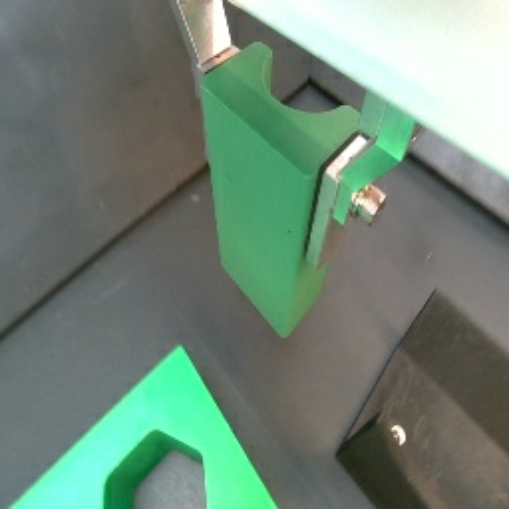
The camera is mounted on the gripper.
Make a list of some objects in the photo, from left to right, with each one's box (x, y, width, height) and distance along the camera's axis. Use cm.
green block with hole: [14, 348, 262, 161]; 16.3 cm
green block with hole: [201, 44, 159, 294]; 12.5 cm

